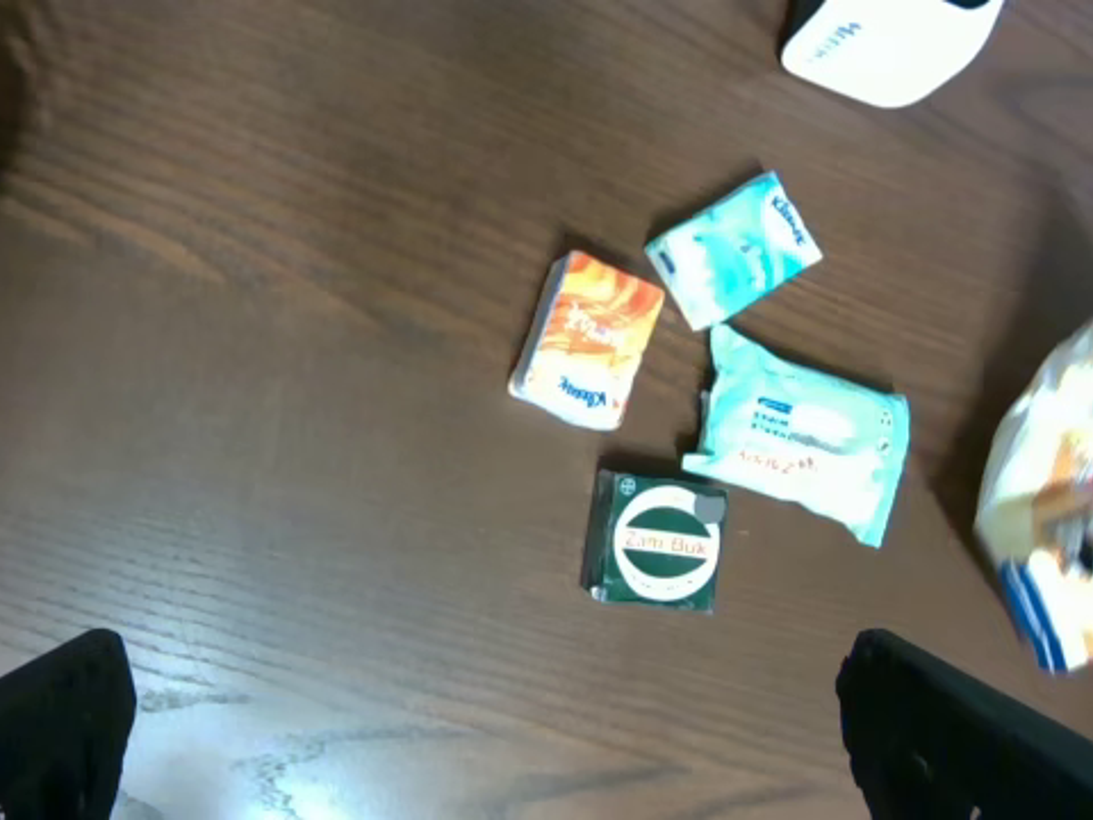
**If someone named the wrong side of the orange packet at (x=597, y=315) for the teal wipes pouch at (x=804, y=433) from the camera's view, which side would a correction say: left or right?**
right

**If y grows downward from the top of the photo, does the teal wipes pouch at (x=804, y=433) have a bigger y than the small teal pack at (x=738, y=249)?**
yes

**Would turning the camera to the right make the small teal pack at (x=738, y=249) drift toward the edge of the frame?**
no

